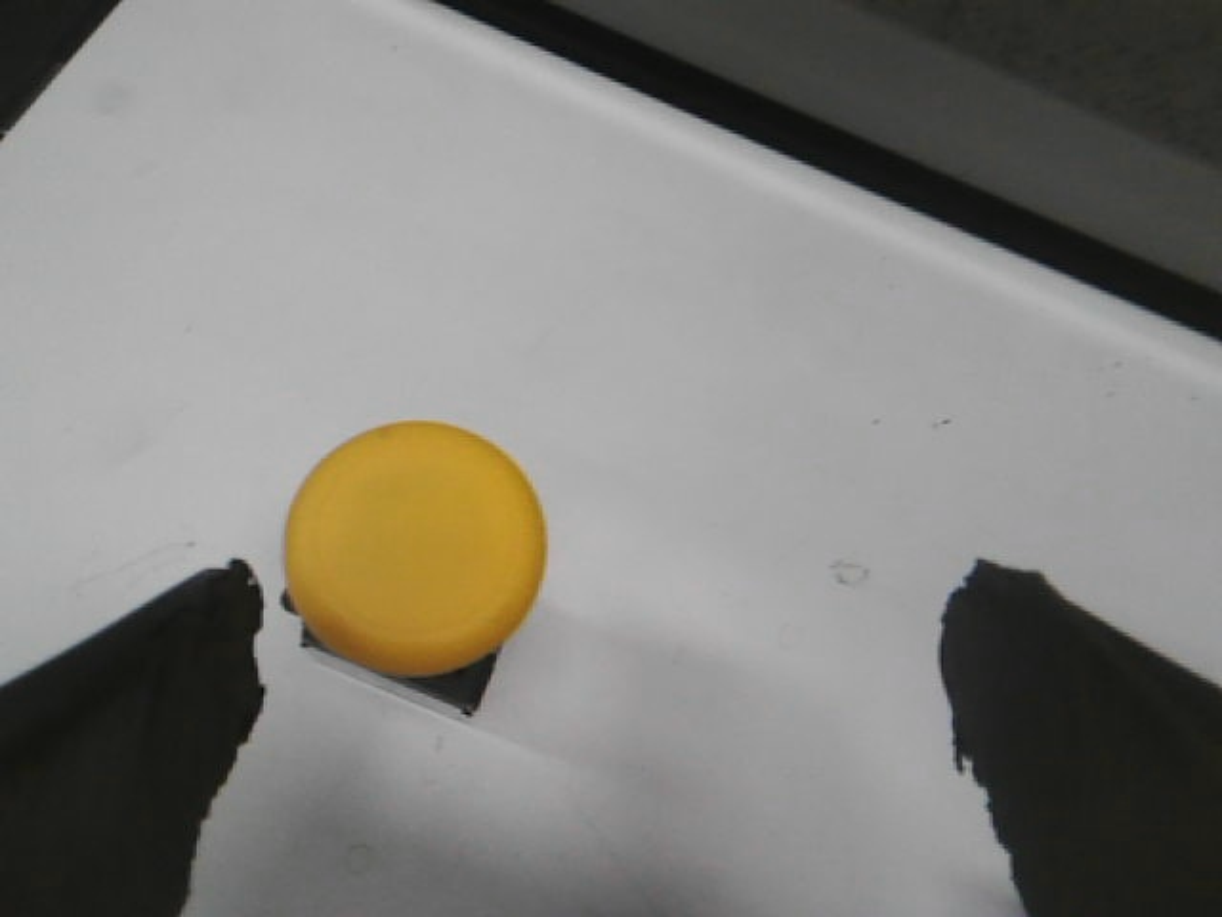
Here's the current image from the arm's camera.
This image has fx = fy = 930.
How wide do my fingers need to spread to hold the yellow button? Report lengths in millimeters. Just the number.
37
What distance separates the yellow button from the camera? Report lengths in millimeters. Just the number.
138
